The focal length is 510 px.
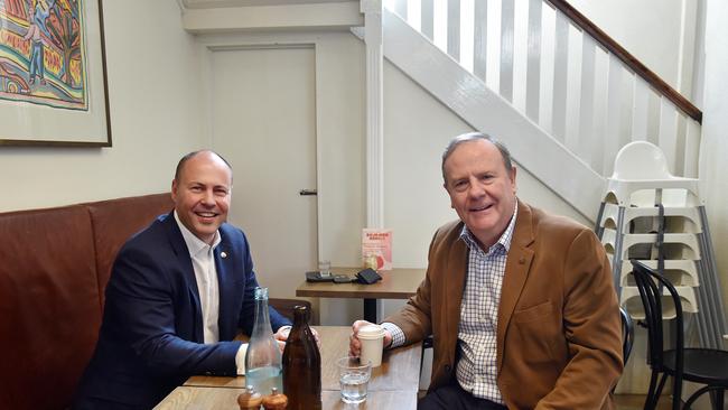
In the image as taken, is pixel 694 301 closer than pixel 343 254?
Yes

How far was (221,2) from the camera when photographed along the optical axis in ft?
9.81

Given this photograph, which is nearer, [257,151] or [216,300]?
[216,300]

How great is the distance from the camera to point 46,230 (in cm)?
179

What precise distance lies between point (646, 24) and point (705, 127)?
1052 mm

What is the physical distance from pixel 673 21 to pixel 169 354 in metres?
3.72

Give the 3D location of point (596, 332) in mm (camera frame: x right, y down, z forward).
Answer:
(614, 336, 1342)

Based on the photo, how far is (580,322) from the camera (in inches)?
53.6

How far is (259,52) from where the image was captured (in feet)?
10.5

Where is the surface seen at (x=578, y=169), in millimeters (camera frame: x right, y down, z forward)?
(1245, -205, 2947)

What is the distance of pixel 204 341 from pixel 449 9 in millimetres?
2326

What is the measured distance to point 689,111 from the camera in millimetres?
2869

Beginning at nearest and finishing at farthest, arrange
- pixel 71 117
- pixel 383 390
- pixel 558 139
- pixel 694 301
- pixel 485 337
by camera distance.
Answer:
pixel 383 390, pixel 485 337, pixel 71 117, pixel 694 301, pixel 558 139

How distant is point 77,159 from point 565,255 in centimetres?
195

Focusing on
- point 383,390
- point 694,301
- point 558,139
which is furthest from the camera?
point 558,139

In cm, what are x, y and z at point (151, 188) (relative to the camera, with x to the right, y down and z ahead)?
(-114, -9, 272)

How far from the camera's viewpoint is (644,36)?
348cm

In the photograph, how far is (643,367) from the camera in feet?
9.95

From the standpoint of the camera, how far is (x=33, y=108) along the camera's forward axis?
1878 mm

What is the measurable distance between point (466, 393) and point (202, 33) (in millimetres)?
2622

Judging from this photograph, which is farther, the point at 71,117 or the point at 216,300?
the point at 71,117

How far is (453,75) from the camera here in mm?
2967

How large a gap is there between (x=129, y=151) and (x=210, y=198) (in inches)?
44.8
